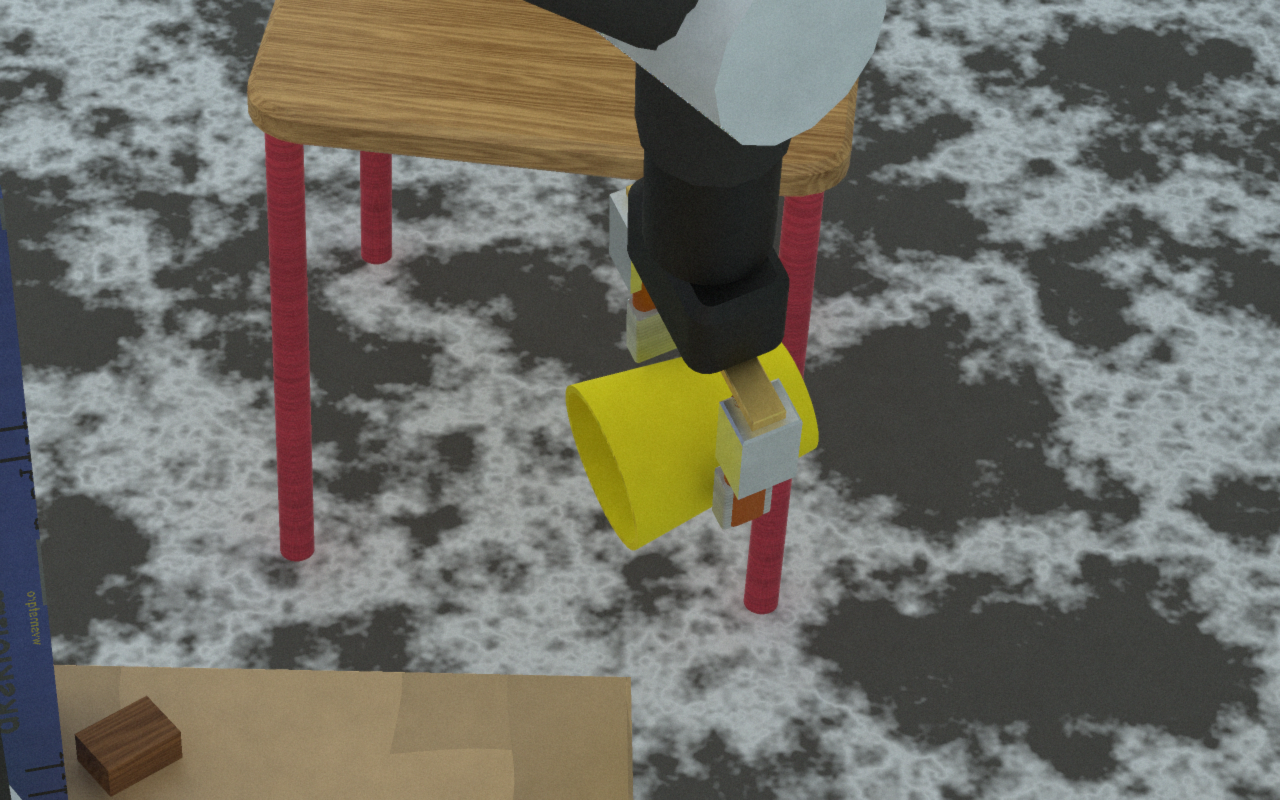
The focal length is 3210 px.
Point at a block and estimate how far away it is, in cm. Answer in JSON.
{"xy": [128, 746], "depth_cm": 119.7}
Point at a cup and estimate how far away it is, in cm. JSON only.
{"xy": [663, 440], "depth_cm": 116.4}
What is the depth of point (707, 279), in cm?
105.5
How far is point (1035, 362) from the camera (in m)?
2.83
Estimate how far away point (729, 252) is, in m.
1.04
